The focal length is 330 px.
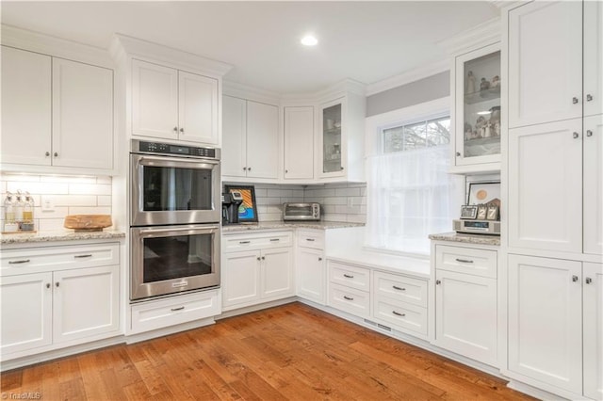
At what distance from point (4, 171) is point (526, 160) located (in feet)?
12.2

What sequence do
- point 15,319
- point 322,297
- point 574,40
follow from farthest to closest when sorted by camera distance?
1. point 322,297
2. point 15,319
3. point 574,40

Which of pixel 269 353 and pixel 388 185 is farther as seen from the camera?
pixel 388 185

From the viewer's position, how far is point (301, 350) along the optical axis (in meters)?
2.67

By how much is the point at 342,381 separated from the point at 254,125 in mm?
2824

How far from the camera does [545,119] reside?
1.94 meters

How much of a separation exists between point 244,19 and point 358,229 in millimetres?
2393

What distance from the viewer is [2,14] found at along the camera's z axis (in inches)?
91.4

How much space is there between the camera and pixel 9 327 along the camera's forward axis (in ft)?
7.57

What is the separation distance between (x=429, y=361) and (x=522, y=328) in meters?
0.73

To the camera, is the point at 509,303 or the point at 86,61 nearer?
the point at 509,303

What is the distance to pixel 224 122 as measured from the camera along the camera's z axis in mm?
3697

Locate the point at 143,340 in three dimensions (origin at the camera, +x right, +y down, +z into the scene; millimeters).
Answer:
(-1341, 1189, 2836)

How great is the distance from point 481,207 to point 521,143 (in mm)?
585

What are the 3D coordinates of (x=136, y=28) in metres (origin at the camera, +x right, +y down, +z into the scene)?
(-1.25, -1.30, 2.53)

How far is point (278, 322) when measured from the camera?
328 cm

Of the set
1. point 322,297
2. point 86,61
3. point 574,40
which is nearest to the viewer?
point 574,40

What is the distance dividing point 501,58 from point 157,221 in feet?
9.24

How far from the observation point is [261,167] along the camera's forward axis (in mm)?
4004

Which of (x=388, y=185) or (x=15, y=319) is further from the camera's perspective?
(x=388, y=185)

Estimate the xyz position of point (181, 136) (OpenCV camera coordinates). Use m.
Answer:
(-1.08, -0.58, 3.00)

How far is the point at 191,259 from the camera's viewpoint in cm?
305

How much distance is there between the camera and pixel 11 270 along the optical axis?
2322 millimetres
